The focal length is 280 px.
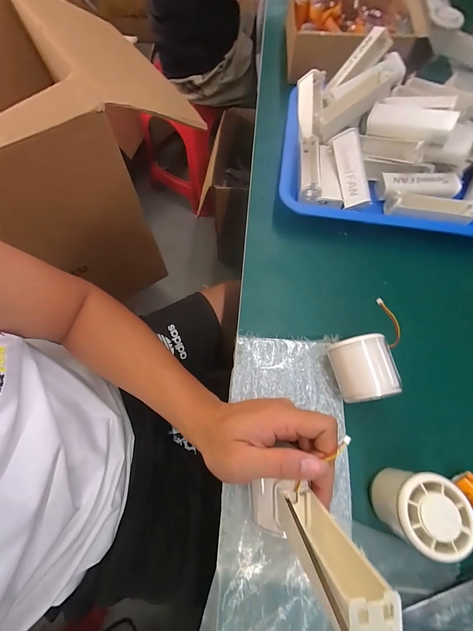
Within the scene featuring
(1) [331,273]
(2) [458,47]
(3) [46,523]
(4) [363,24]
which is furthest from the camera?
(2) [458,47]

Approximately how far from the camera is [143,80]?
21.25 inches

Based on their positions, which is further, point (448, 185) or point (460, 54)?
point (460, 54)

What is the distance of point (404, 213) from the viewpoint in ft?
1.217

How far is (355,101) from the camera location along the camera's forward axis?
38.8cm

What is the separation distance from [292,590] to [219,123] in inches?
45.69

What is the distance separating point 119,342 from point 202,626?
0.264 m

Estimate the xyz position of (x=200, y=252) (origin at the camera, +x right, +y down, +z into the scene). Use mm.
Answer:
(-175, -302, 1349)

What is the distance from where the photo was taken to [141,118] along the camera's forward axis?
3.161ft

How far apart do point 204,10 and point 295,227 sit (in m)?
0.669

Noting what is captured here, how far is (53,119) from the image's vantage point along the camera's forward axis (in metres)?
0.313

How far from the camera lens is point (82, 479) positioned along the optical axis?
0.297 metres

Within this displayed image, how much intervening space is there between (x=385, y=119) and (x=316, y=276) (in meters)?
0.234

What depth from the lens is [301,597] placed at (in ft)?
0.826

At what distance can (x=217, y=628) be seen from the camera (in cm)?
24.1

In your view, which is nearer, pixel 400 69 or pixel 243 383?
pixel 243 383

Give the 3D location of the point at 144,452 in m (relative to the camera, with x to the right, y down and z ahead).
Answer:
(-0.155, 0.228, 0.468)

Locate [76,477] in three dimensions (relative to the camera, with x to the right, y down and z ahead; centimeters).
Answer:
(-16.8, 16.9, 29.2)

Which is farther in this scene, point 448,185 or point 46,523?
point 448,185

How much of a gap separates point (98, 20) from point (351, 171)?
528 mm

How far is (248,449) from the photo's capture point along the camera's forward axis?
0.220m

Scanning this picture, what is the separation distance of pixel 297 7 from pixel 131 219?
1.517 ft

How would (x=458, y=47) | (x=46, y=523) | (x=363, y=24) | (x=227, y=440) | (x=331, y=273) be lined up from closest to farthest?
(x=227, y=440)
(x=46, y=523)
(x=331, y=273)
(x=363, y=24)
(x=458, y=47)
